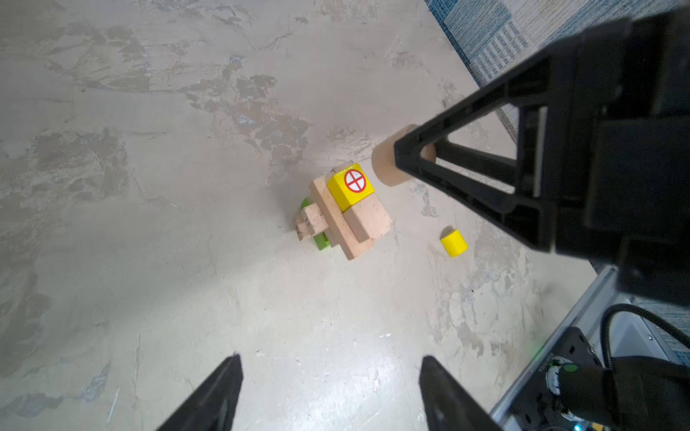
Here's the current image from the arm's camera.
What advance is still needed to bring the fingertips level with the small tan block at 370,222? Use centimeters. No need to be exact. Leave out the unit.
11
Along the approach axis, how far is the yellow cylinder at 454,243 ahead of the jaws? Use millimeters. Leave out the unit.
241
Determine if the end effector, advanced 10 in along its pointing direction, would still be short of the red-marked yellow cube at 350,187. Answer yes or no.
no
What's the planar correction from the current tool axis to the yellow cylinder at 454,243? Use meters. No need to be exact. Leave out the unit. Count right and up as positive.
(0.19, -0.12)
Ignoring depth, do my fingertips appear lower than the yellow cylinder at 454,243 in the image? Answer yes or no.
yes
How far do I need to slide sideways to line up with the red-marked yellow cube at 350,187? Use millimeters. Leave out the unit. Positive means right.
19
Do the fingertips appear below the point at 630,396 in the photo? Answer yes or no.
no
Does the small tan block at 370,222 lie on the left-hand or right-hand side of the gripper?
right
